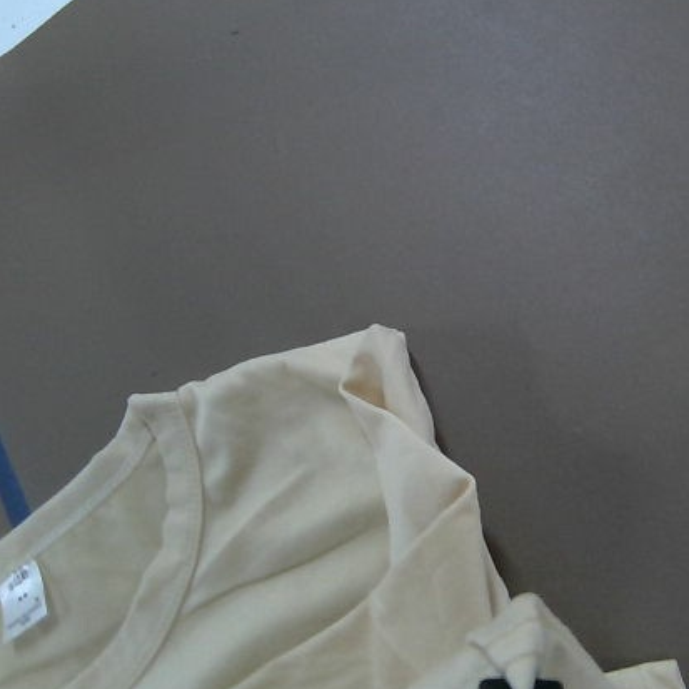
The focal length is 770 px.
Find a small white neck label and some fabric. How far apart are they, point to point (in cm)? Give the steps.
Small white neck label: pixel (24, 606), depth ≈ 30.2 cm
Fabric: pixel (269, 544), depth ≈ 28.2 cm
Offset across the image ≈ 10.6 cm
Depth offset = 30.2 − 28.2 = 2.0 cm
Total distance = √(offset across the image² + depth offset²) = √(10.6² + 2.0²) = 10.8 cm
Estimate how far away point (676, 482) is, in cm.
25.5
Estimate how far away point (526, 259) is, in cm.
28.9
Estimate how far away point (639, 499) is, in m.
0.257
